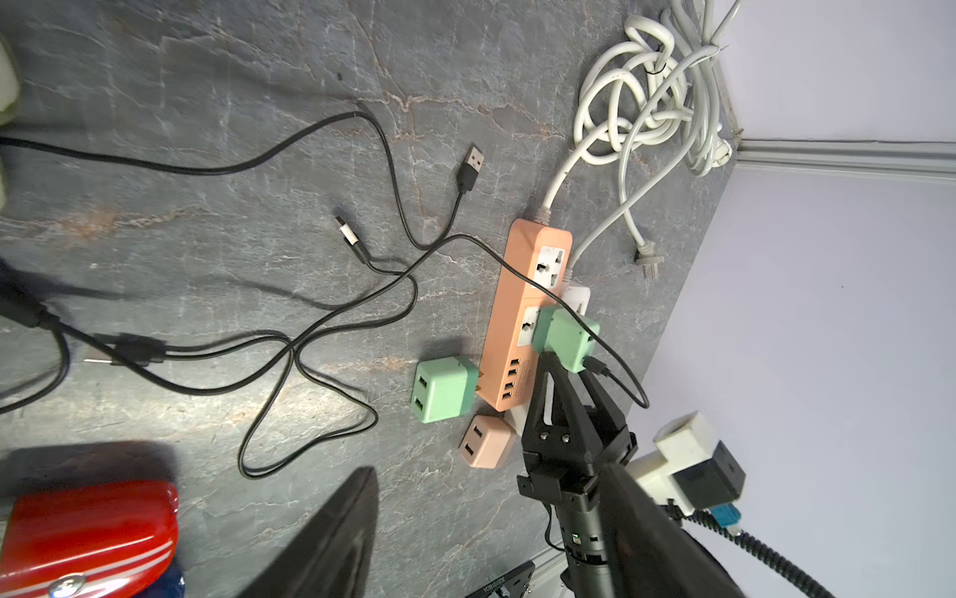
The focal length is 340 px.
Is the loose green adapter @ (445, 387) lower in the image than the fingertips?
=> No.
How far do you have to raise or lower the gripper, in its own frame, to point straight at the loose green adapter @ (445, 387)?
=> The up/down offset of the loose green adapter @ (445, 387) from the tool axis, in the gripper frame, is 8.7cm down.
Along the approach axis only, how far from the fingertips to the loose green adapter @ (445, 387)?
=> Ignoring sideways offset, the loose green adapter @ (445, 387) is ahead of the fingertips along the approach axis by 13.7cm.
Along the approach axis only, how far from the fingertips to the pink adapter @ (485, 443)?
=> Ignoring sideways offset, the pink adapter @ (485, 443) is ahead of the fingertips along the approach axis by 16.1cm.
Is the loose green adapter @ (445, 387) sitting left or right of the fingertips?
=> Horizontally, the loose green adapter @ (445, 387) is offset from the gripper to the left.
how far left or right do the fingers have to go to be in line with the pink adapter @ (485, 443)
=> The lateral move that lines the hand up with the pink adapter @ (485, 443) is 0.4cm right.
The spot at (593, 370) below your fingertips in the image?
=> No.
